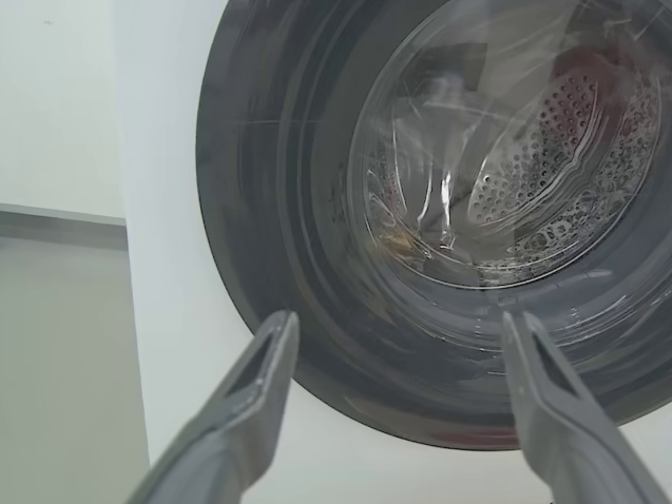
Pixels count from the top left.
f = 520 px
> Judging by depth only, is the spot at pixel column 497, row 65 nearer to the viewer than the spot at pixel column 112, row 374?
a) Yes
b) No
a)
> The spot at pixel column 57, row 460 or the spot at pixel column 598, row 55, farther from camera?
a) the spot at pixel column 57, row 460
b) the spot at pixel column 598, row 55
a)
> What's the camera depth reading for the spot at pixel column 586, row 175?
a) 0.270 meters
b) 0.448 meters
b)
> Tell me the distance between the camera and the spot at pixel column 56, row 100.
a) 1.813 meters
b) 0.996 meters
c) 3.301 meters
b)
> Please tell me the depth of the spot at pixel column 359, row 187 as seen from the camera.
a) 0.422 meters
b) 0.597 meters
a)
> distance from the spot at pixel column 56, row 100 to the spot at pixel column 497, row 65?
a) 1.848 meters
b) 0.867 meters
b)
